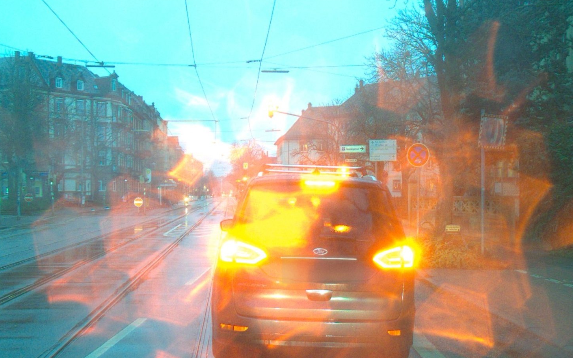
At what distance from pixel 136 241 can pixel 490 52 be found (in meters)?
32.6

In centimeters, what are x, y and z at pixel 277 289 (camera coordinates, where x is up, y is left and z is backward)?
(-85, 7, -510)

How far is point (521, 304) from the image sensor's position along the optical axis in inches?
373

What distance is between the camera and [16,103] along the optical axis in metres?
55.7

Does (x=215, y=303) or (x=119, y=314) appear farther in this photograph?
(x=119, y=314)

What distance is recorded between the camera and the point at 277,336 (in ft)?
16.4

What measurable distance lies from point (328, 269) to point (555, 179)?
513 inches

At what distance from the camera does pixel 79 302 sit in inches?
358

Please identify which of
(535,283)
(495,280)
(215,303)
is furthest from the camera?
(495,280)

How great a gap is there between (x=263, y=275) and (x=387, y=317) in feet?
3.48

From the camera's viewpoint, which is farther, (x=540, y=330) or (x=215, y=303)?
(x=540, y=330)

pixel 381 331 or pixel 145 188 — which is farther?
pixel 145 188

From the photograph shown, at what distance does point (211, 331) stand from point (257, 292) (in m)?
0.48

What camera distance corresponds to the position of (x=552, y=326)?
25.9 ft

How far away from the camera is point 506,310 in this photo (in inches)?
356

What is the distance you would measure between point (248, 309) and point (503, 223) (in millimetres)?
16514

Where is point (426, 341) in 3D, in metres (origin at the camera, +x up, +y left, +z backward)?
(-1.25, -1.13, -5.09)

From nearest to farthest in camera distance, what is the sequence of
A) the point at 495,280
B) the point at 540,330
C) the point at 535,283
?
the point at 540,330, the point at 535,283, the point at 495,280

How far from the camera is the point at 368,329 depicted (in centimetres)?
509

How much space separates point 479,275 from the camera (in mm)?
12795

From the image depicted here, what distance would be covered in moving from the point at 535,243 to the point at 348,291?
44.8 ft

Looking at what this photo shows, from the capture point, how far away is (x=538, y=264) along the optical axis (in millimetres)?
13981

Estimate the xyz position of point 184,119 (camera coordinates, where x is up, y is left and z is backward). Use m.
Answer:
(4.24, 7.56, -47.47)
